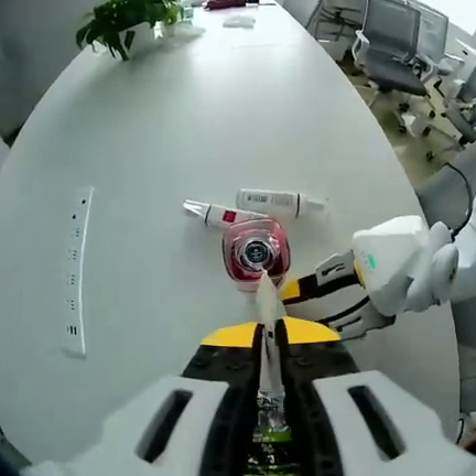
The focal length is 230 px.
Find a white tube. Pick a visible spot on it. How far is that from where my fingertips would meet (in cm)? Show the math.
Where the fingertips would meet: at (265, 303), depth ≈ 12.4 cm
White tube: at (283, 205), depth ≈ 30.3 cm
Ahead = object depth - fingertip depth = 30.3 - 12.4 = 17.9 cm
Right of the fingertips ≈ 2.1 cm
Down from the fingertips ≈ -6.1 cm
Straight-line distance = √(ahead² + right² + down²) = √(17.9² + 2.1² + (-6.1)²) = 19.0 cm
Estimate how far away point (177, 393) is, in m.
0.05
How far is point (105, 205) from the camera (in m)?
0.32
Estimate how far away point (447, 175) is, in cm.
29.8
